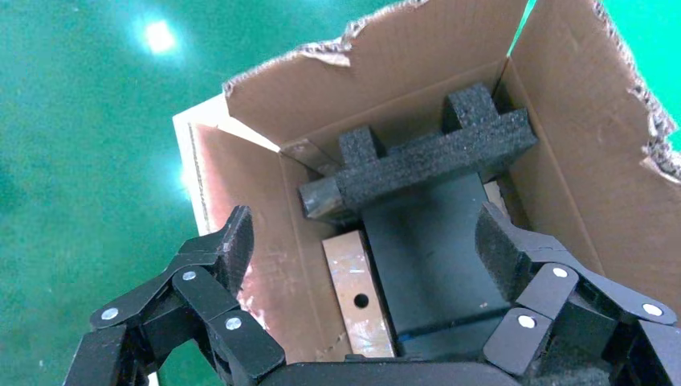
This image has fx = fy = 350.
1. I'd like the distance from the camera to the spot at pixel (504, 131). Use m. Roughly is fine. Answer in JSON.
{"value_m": 0.26}
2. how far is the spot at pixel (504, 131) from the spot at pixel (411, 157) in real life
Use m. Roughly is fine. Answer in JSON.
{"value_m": 0.07}
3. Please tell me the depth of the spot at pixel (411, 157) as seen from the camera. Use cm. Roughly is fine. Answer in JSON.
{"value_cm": 27}
